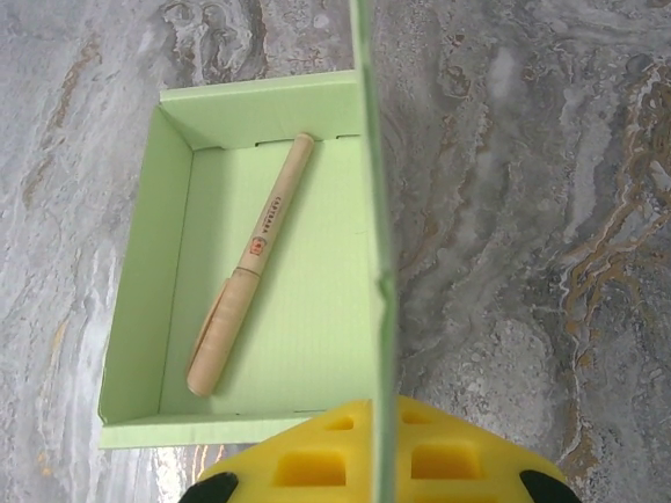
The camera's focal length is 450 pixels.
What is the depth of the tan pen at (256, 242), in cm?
21.9
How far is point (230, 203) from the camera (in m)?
0.238
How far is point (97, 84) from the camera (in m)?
0.284
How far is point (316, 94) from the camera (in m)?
0.217
